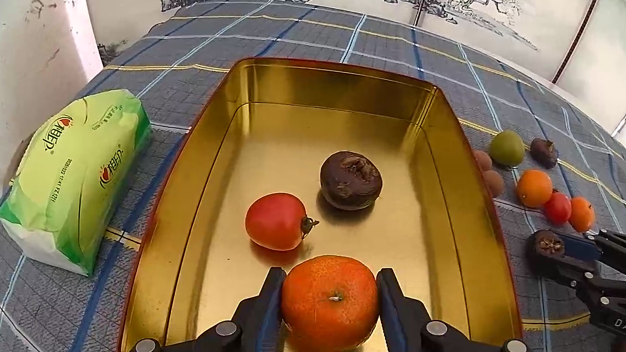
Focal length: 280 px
Quick check: width of the red tomato?
3.4 cm

What's the actual width across the dark brown fruit?
4.0 cm

distance from camera to the red tomato?
14.1 cm

Q: distance between the orange mandarin near (330, 308) and the dark brown fruit near (351, 187)?
9.0 cm

Say the depth of the gold toffee tin.
14.7 cm

